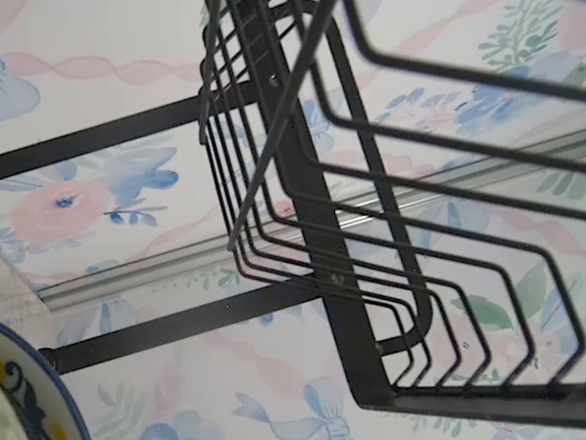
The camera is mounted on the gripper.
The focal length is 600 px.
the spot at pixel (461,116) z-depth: 33.6 in
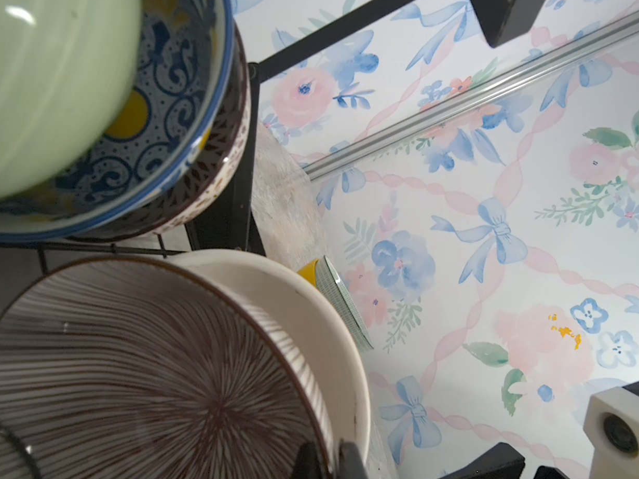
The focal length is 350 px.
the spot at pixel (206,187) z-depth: 5.1 in
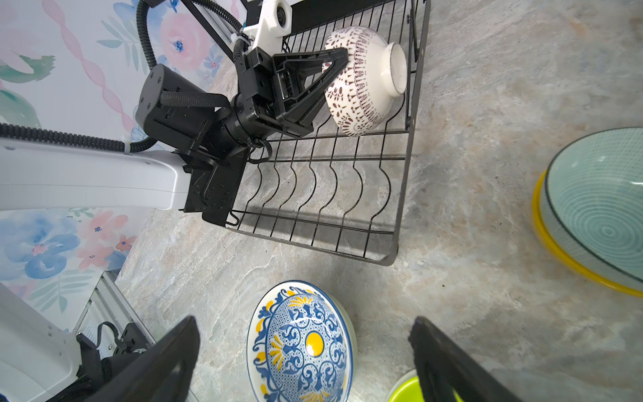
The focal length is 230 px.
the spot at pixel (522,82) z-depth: 10.8 in
